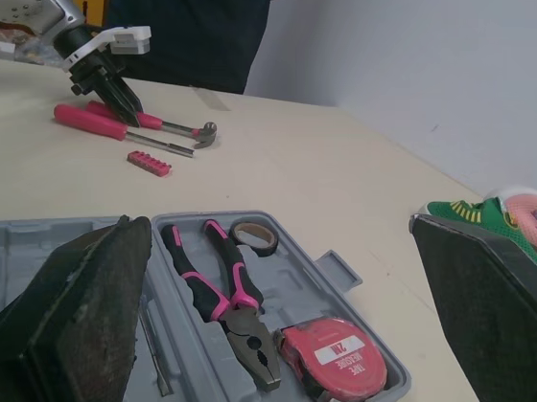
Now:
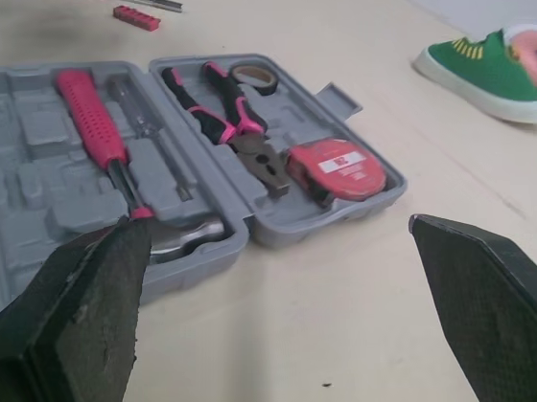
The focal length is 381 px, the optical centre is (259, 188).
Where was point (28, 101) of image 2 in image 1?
[21, 258]
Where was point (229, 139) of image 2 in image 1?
[221, 315]
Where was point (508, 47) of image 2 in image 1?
[506, 214]
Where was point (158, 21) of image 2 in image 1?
[169, 167]
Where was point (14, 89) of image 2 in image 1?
[11, 243]
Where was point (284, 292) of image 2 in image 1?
out of view
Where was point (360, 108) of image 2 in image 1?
[359, 281]
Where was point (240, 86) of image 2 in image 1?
[239, 248]
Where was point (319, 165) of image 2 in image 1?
[315, 353]
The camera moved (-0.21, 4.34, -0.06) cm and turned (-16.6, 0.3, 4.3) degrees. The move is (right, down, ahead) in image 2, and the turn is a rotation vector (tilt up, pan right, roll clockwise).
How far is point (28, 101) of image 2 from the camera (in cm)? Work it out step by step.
In image 1: (21, 258)
Lens distortion: small
With the camera's turn undone = (21, 258) rotated by (16.6, -0.3, -4.3) degrees = (24, 164)
Disparity in y = 164 - 101 = 63 px
Pixels from centre = 164 - 188 = -24 px
Depth = (focal length * move down - pixels from centre * move ahead) / disparity = (381 * 4.34 - (-24) * (-0.06)) / 63 = (1653.54 - 1.44) / 63 = 1652.1 / 63 = 26.2 cm
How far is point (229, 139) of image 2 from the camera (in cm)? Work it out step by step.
In image 1: (221, 315)
Lens distortion: small
With the camera's turn undone = (221, 315) rotated by (16.6, -0.3, -4.3) degrees = (226, 203)
Disparity in y = 203 - 139 = 64 px
Pixels from centre = 203 - 188 = 15 px
Depth = (focal length * move down - pixels from centre * move ahead) / disparity = (381 * 4.34 - 15 * (-0.06)) / 64 = (1653.54 - (-0.9)) / 64 = 1654.44 / 64 = 25.9 cm
